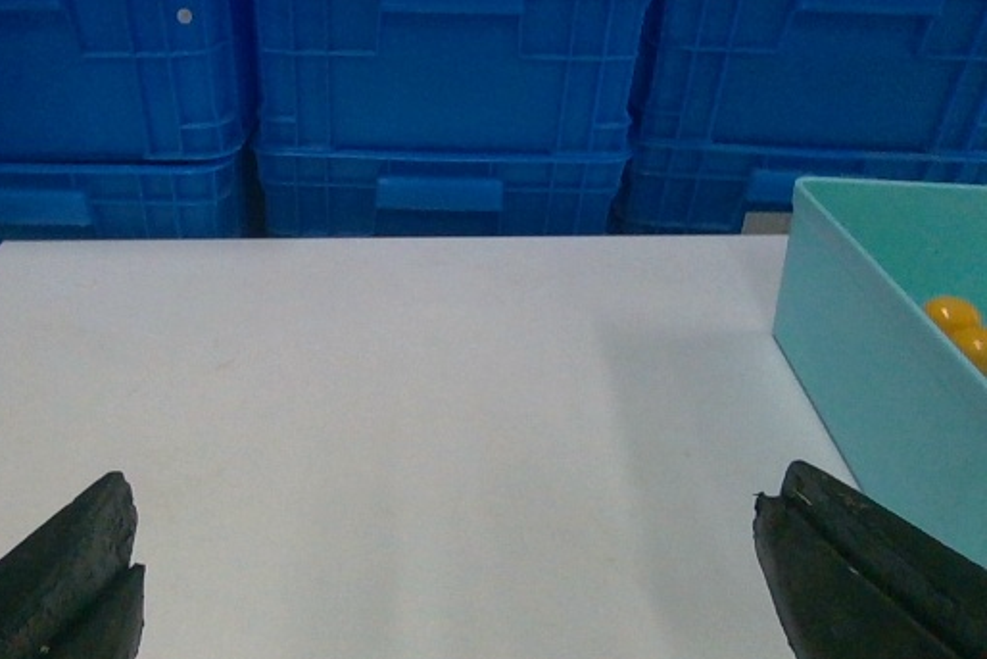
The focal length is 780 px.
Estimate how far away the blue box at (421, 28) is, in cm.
59.6
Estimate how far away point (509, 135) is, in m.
0.64
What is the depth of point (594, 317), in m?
0.52
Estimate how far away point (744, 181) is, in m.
0.68
